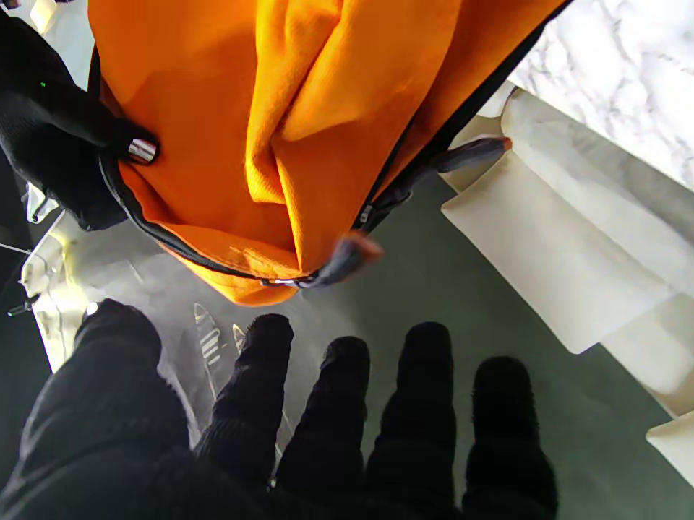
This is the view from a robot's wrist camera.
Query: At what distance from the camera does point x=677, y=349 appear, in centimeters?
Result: 55.1
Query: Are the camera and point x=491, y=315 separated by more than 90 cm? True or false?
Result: False
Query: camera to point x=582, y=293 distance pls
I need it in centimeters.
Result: 61.0
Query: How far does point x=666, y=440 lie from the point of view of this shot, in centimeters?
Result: 53.1
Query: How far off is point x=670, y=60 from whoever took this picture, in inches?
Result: 11.8
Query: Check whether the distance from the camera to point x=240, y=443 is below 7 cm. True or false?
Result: False
